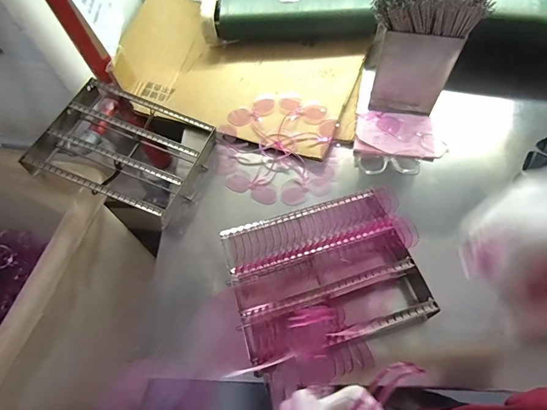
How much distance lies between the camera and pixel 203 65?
895mm

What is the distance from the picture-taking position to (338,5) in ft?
2.85

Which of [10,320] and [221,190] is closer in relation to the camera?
[10,320]

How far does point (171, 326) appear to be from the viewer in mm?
982

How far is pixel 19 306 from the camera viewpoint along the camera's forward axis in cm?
57.9

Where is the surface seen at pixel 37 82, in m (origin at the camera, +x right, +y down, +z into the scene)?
(-0.527, -0.274, 0.762)

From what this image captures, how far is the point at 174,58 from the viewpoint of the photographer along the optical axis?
911 mm

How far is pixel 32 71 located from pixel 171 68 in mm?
308

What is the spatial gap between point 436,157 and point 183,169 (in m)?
0.57

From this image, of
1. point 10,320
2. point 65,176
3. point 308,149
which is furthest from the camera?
point 308,149

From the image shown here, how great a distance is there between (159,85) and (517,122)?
88.1 centimetres

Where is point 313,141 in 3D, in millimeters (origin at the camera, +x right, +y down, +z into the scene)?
(89, -143, 762)

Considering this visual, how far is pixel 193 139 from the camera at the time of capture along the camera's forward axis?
32.42 inches

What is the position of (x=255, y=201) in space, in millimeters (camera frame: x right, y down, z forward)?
(-38, -7, 722)

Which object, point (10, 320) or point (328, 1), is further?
point (328, 1)

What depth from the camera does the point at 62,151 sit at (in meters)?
0.76

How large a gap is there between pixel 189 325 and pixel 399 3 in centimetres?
93.5

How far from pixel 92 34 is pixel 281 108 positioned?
16.02 inches

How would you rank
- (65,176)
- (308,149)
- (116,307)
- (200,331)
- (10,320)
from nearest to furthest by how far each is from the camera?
1. (10,320)
2. (65,176)
3. (308,149)
4. (116,307)
5. (200,331)

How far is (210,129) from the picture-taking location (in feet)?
2.46

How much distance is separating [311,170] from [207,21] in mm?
481

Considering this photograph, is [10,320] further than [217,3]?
No

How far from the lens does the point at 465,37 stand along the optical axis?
63.8 cm
